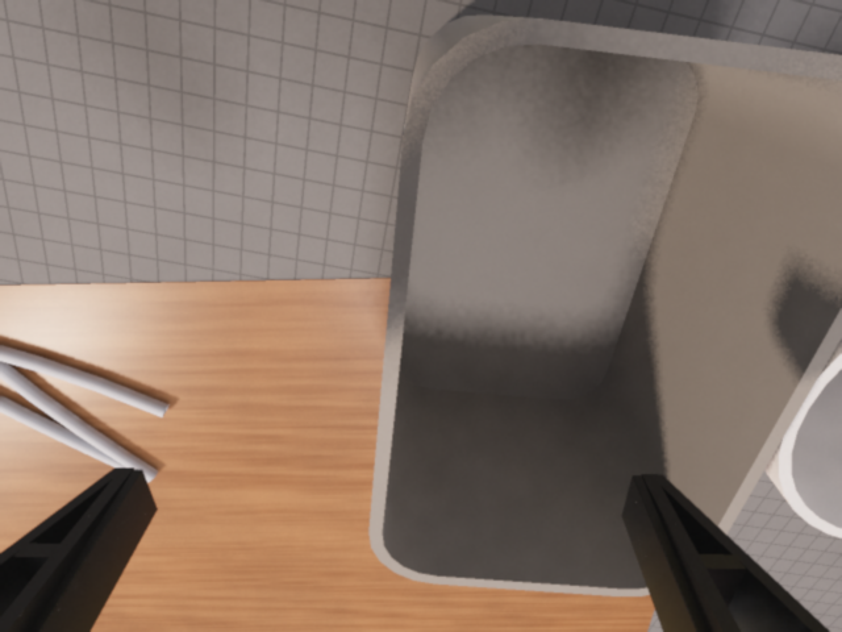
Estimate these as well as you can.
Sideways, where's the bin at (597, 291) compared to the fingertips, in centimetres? right 7.2
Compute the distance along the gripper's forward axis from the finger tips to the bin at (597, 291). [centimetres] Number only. 10.6
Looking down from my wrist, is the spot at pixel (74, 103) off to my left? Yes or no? Yes
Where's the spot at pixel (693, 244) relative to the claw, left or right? right
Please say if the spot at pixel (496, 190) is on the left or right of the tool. right
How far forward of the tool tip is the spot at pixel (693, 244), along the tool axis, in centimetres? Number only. 8.0
